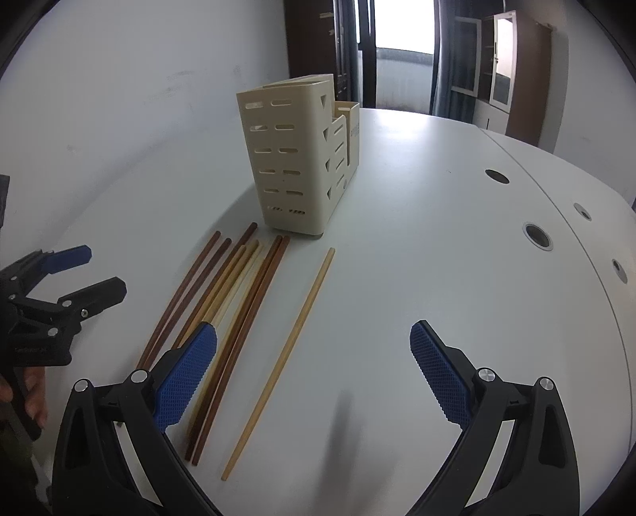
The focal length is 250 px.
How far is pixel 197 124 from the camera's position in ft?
2.955

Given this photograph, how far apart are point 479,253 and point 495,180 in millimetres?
235

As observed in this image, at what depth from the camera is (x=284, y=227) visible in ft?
0.872

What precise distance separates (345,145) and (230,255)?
0.187 meters

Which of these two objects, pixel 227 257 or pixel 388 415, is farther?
pixel 227 257

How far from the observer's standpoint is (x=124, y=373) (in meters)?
0.152

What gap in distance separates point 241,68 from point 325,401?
1595 millimetres

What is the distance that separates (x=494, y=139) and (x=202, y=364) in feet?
2.736

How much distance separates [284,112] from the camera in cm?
17.5

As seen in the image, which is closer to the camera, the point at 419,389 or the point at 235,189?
the point at 419,389

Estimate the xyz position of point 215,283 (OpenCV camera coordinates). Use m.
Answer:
(-0.103, 0.025, 0.225)

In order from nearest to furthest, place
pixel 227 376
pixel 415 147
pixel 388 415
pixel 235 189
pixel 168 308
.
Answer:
1. pixel 388 415
2. pixel 227 376
3. pixel 168 308
4. pixel 235 189
5. pixel 415 147

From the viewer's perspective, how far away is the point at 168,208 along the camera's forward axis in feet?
1.107

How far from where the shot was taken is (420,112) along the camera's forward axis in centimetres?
246.6

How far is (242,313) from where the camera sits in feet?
0.657

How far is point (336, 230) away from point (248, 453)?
0.232 m

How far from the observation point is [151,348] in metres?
0.173

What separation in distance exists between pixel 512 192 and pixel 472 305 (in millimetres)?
289

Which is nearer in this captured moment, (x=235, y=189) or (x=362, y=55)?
(x=235, y=189)

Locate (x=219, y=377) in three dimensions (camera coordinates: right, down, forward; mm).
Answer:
(-77, 91, 159)

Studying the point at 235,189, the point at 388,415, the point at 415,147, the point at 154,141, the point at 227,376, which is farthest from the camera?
the point at 154,141

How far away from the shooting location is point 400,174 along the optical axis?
0.356m

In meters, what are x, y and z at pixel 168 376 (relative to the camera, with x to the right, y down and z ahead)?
(-0.051, 0.040, 0.063)
